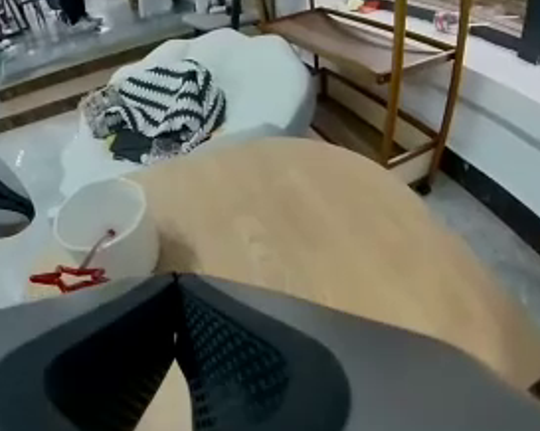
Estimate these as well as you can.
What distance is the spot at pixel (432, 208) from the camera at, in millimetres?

Approx. 955 mm

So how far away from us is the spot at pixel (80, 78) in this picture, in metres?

Approx. 1.55 m

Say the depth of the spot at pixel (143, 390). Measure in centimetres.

Approx. 9 cm

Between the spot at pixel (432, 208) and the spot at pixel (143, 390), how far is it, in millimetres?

Approx. 1020 mm

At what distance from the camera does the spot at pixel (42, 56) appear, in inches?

Approx. 64 in

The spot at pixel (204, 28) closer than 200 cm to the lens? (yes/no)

Yes

